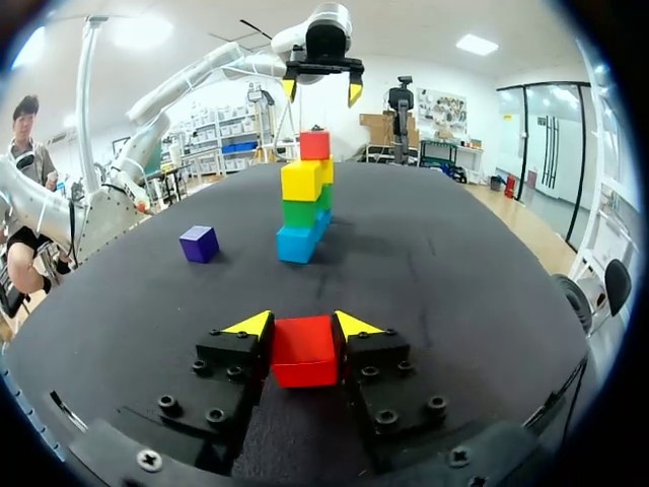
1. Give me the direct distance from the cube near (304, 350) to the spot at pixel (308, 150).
~0.185 m
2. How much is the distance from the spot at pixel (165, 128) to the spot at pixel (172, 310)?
~0.814 m
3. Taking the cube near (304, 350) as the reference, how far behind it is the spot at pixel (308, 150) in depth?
~0.120 m
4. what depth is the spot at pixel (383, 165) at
~0.640 m
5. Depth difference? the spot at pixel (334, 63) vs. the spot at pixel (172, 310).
~0.129 m
